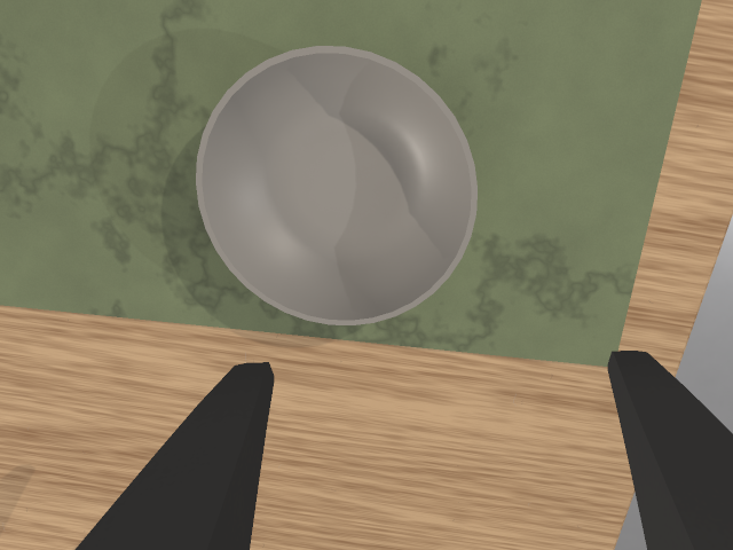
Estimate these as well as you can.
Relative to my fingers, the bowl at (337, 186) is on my left.
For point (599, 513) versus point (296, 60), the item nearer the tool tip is point (296, 60).
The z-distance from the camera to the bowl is 30 cm.
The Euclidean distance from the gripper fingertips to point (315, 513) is 32 cm.
